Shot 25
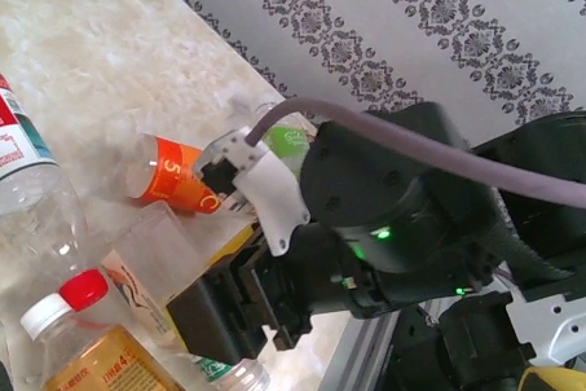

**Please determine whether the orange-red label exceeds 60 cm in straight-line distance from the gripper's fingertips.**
No.

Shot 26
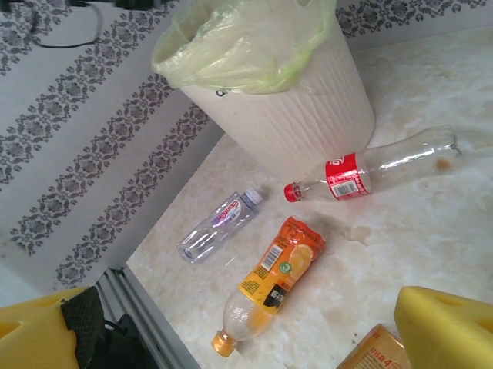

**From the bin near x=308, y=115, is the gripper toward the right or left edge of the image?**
Left.

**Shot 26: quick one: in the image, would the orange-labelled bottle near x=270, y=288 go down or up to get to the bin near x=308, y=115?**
Up.

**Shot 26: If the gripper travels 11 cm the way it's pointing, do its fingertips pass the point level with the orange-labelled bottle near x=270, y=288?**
No.

